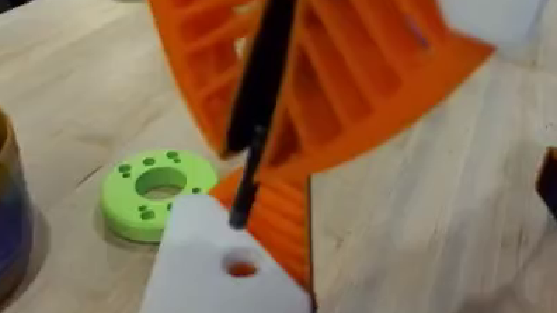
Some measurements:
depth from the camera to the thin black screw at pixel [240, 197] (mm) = 142
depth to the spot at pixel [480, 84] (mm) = 566
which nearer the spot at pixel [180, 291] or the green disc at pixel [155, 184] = spot at pixel [180, 291]
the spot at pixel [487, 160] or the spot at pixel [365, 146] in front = spot at pixel [365, 146]
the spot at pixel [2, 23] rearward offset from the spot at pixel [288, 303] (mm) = 530
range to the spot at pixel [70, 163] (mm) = 441
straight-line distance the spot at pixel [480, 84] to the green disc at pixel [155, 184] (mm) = 375
